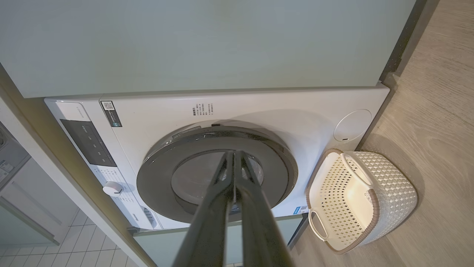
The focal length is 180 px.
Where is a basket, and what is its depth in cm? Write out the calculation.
Position in the image: (361, 193)
Edge pixels: (315, 234), (389, 161)
Apparent span = sqrt((389 - 315)^2 + (234 - 161)^2) = 104 px
Real span: about 31.1 cm
Distance = focal length * real span / apparent span = 180 * 31.1 / 104 = 53.8 cm
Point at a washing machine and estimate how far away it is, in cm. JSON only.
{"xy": [152, 139], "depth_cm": 42.5}
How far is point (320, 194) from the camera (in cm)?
64.4
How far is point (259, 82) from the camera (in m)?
0.38
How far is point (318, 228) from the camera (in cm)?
58.0
